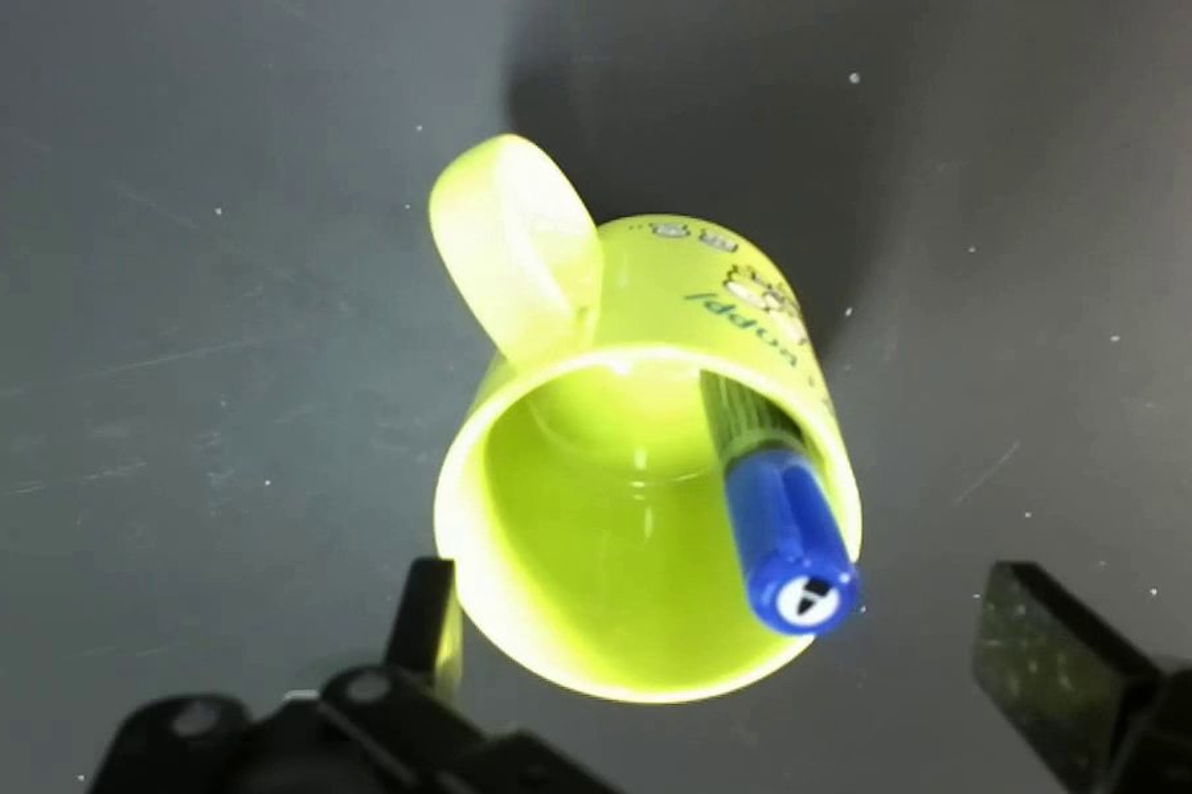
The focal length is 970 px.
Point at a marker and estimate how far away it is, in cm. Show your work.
Pixel: (794, 557)
Opposite edges: (727, 510), (821, 489)
Span in the image = √((821 − 727)² + (510 − 489)²) = 96 px
True span ≈ 1.6 cm
Depth = focal length × true span / span in the image = 970 × 1.6 / 96 = 16.2 cm
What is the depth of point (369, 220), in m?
0.269
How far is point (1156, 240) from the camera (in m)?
0.246
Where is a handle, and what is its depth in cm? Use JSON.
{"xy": [512, 220], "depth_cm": 19.0}
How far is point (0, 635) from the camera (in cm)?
37.1
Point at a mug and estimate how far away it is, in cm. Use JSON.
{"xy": [635, 306], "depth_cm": 19.6}
